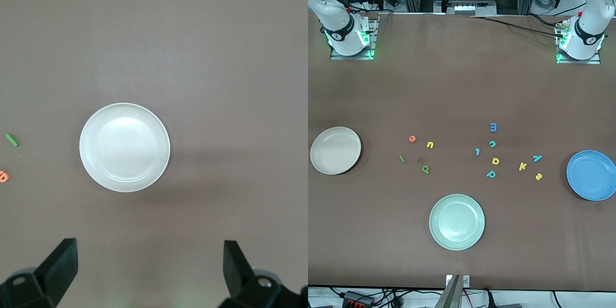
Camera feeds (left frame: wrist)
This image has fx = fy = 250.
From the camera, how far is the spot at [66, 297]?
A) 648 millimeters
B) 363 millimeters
A
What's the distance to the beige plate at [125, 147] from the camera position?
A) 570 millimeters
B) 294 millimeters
A
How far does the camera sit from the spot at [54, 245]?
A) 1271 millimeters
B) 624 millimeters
B
